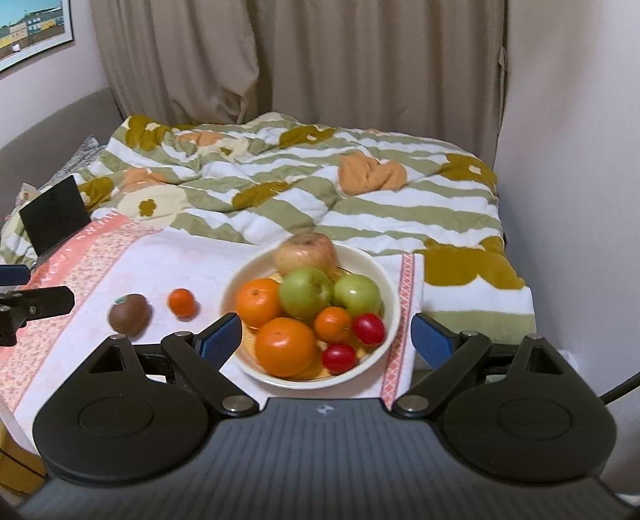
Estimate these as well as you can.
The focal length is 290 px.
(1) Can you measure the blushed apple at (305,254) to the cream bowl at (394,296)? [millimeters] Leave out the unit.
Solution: 108
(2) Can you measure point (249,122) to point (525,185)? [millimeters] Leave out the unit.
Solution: 1236
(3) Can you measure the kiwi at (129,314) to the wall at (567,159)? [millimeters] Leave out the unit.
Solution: 973
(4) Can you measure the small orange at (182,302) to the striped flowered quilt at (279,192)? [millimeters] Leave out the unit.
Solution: 576
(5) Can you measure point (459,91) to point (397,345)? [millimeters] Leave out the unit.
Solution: 1297
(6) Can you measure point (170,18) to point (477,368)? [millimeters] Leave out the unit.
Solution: 1732
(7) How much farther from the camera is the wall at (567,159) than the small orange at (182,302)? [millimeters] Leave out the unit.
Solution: 230
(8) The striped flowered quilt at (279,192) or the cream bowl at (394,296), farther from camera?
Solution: striped flowered quilt
